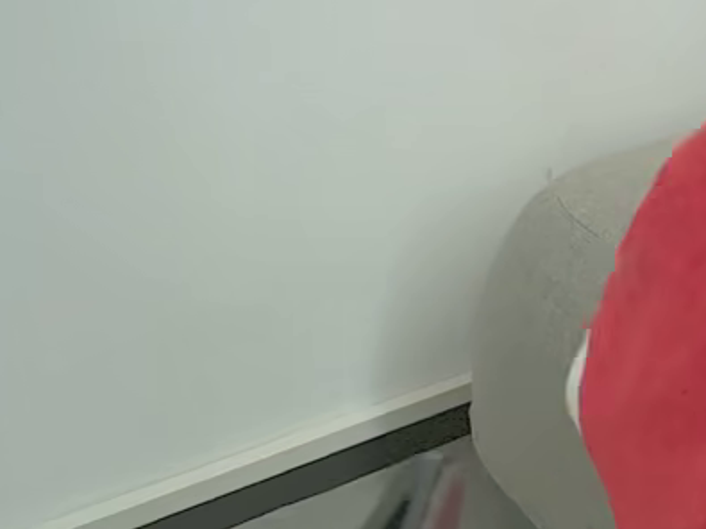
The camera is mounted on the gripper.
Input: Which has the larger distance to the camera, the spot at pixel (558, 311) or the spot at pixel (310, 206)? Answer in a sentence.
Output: The spot at pixel (310, 206) is further away.
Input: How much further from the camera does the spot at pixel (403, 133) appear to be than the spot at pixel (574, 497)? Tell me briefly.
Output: Something like 12.9 cm.
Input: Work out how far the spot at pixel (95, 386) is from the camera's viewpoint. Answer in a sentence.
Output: Its depth is about 66.3 cm.
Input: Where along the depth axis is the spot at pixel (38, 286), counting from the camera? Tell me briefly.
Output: Roughly 61.4 cm.
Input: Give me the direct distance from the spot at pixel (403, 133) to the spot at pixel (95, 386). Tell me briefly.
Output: Looks like 27.7 cm.
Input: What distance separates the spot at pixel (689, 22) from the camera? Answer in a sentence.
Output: The depth is 74.5 cm.
